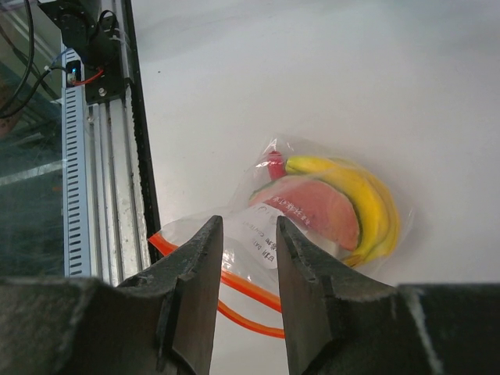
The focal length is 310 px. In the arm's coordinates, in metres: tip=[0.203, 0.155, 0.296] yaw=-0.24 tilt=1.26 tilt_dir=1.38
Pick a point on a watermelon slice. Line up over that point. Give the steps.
Watermelon slice: at (308, 201)
Spot straight below the gripper: (277, 274)
Offset right in the image ~ 0.041 m
Offset up in the image ~ 0.069 m
Image right, in the arm's axes = (cos(yaw), sin(yaw)) = (cos(-0.24), sin(-0.24)) = (0.971, -0.238)
Image up, in the arm's axes = (-sin(yaw), cos(yaw)) = (0.238, 0.971)
Move = offset right * image right + offset up * image up = 0.041 * (0.971, -0.238) + 0.069 * (0.238, 0.971) = (0.056, 0.057) m
New position = tip + move = (0.203, 0.155) + (0.056, 0.057) = (0.259, 0.212) m
Distance to move = sqrt(0.056**2 + 0.057**2) = 0.080 m
Lined up already (within 0.02 m)? 0.080 >= 0.02, so no
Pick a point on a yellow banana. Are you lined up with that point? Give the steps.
Yellow banana: at (344, 177)
Spot straight below the gripper: (277, 274)
Offset right in the image ~ 0.089 m
Offset up in the image ~ 0.105 m
Image right, in the arm's axes = (cos(yaw), sin(yaw)) = (cos(-0.24), sin(-0.24)) = (0.971, -0.238)
Image up, in the arm's axes = (-sin(yaw), cos(yaw)) = (0.238, 0.971)
Move = offset right * image right + offset up * image up = 0.089 * (0.971, -0.238) + 0.105 * (0.238, 0.971) = (0.111, 0.081) m
New position = tip + move = (0.203, 0.155) + (0.111, 0.081) = (0.314, 0.236) m
Distance to move = sqrt(0.111**2 + 0.081**2) = 0.137 m
Lined up (within 0.02 m)? 0.137 >= 0.02, so no
